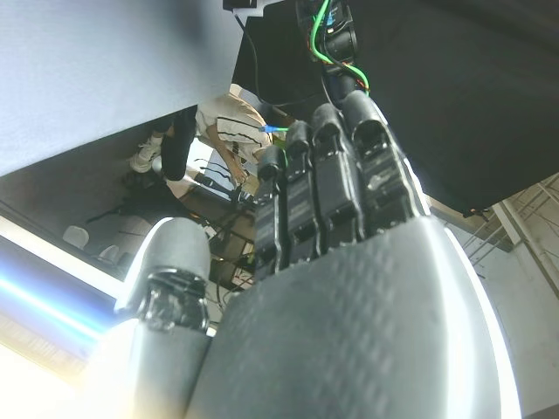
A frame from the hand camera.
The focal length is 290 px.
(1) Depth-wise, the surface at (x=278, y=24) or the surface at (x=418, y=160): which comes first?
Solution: Of the surface at (x=418, y=160) and the surface at (x=278, y=24), the one nearer the lens is the surface at (x=278, y=24).
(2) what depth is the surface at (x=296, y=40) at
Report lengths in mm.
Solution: The surface at (x=296, y=40) sits 706 mm from the camera.
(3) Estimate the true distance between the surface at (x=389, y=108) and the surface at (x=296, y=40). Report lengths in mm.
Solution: Between the surface at (x=389, y=108) and the surface at (x=296, y=40), the distance is 300 mm.
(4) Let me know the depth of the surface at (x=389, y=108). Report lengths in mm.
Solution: Relative to the camera, the surface at (x=389, y=108) sits at a depth of 792 mm.
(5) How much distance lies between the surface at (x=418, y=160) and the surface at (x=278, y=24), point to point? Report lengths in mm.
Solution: The distance from the surface at (x=418, y=160) to the surface at (x=278, y=24) is 535 mm.
